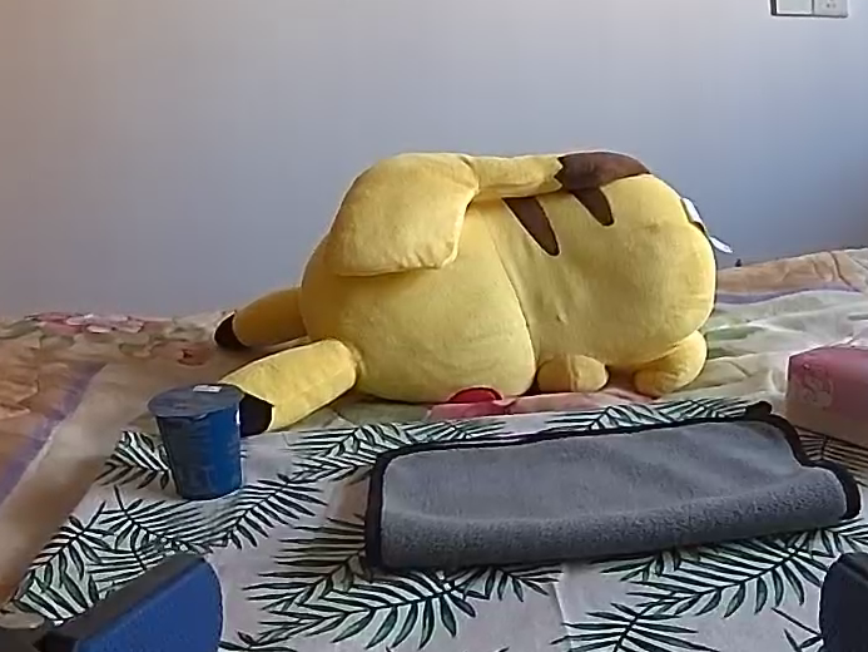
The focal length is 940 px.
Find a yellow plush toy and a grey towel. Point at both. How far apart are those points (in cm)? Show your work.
Yellow plush toy: at (452, 272), depth ≈ 80.8 cm
Grey towel: at (619, 493), depth ≈ 58.1 cm
Gap in the image plane ≈ 19.8 cm
Depth gap = 80.8 − 58.1 = 22.7 cm
Distance = √(gap in the image plane² + depth gap²) = √(19.8² + 22.7²) = 30.1 cm
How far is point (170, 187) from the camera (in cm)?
179.2
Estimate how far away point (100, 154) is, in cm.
175.5
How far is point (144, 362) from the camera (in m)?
0.930
